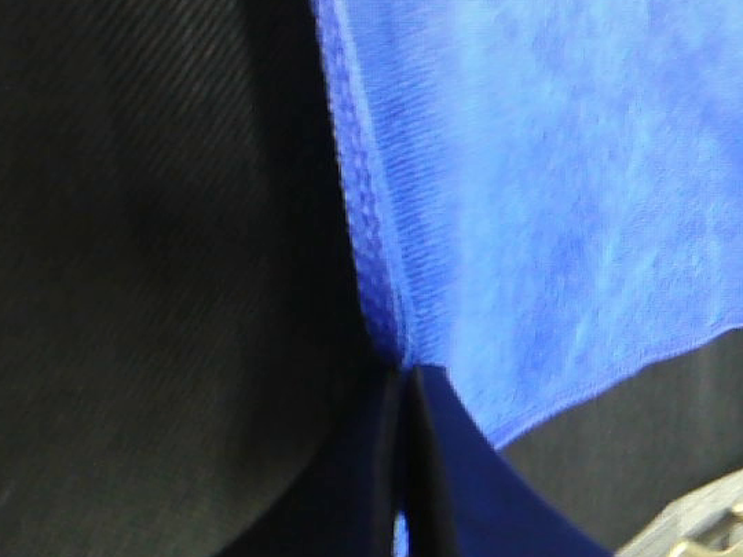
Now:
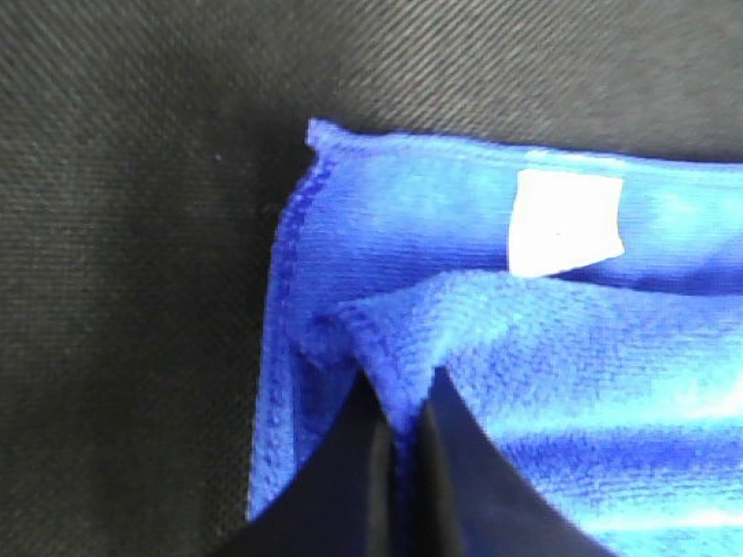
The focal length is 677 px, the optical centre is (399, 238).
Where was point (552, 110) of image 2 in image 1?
out of view
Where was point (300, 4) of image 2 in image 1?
out of view
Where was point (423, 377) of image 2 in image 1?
moved
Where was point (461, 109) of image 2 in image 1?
out of view
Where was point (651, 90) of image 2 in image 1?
out of view
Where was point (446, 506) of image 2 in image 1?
on the gripper
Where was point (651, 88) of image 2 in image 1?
out of view
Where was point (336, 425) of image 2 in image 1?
on the gripper
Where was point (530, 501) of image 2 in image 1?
on the gripper
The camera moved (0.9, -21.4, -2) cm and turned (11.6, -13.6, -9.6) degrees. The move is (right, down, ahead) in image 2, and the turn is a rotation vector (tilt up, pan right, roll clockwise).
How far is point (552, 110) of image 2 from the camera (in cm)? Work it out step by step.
Same point in image 1: out of view, so can't triangulate
Depth by eye ≈ 16.3 cm
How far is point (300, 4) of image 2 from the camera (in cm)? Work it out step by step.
Same point in image 1: out of view, so can't triangulate
Depth by eye ≈ 13.9 cm
